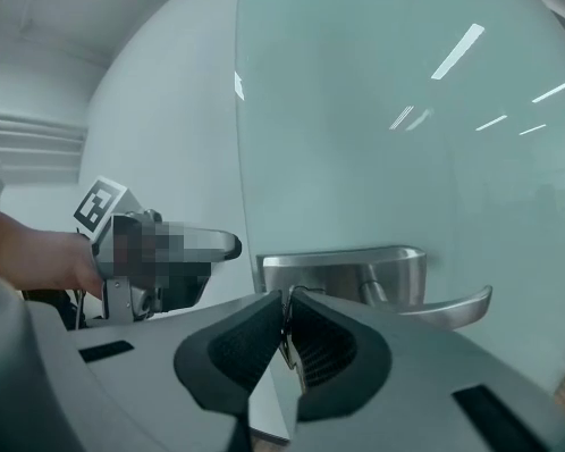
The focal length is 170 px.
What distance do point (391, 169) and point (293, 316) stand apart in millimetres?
165

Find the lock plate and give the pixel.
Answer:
(338, 268)

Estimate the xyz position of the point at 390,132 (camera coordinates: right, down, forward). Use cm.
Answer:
(11.7, -9.8, 14.8)

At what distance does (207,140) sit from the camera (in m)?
0.34

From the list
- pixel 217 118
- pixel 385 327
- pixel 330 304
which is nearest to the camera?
pixel 385 327

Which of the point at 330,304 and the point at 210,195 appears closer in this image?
the point at 330,304

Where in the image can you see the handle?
(436, 308)

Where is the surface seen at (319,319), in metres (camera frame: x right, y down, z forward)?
(0.018, 0.047, 0.080)

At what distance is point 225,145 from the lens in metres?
0.34

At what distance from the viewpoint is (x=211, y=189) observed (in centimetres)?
35.1

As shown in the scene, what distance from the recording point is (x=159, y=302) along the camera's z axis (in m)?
0.15

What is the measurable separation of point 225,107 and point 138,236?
338 millimetres

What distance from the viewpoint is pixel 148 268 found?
0.14 m

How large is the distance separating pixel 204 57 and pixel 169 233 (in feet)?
1.72

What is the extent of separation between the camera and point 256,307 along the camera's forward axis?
0.09m

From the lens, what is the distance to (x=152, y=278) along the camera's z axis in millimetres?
139

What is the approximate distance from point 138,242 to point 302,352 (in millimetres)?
158

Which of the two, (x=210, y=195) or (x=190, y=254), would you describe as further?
(x=210, y=195)

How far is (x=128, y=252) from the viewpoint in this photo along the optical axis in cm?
12.6

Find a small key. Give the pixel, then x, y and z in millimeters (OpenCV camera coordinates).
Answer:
(287, 332), at (3, 73, 110)
